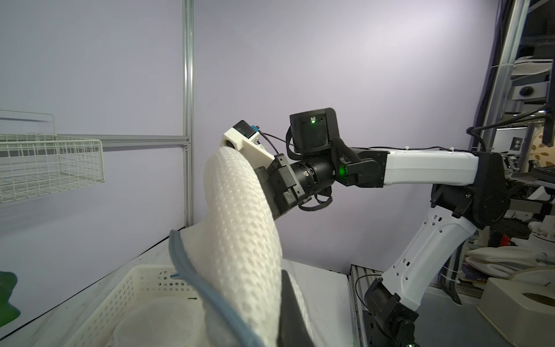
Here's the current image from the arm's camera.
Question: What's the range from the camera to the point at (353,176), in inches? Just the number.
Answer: 11.7

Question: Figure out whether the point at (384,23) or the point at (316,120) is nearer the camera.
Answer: point at (316,120)

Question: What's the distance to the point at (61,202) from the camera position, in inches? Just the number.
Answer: 18.4

